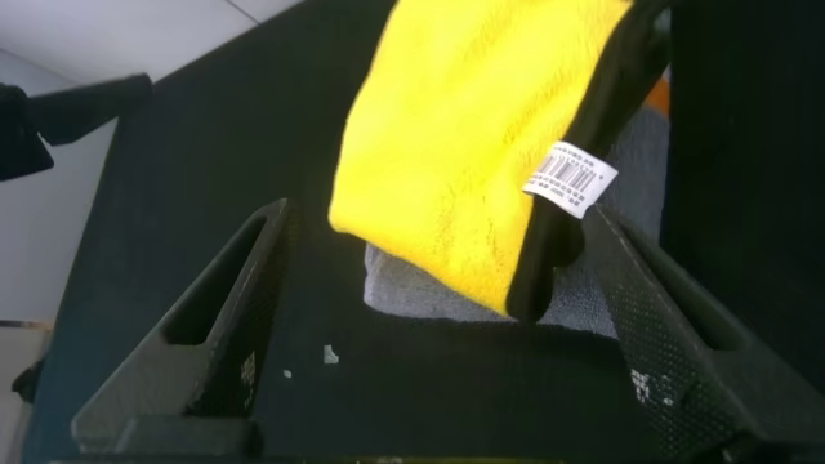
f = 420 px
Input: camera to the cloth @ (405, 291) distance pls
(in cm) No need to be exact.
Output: approximately 23 centimetres
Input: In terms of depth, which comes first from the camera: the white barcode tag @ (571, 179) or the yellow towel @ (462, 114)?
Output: the white barcode tag
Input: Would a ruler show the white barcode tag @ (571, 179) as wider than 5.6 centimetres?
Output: nope
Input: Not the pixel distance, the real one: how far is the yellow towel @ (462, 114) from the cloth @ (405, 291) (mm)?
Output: approximately 97 millimetres
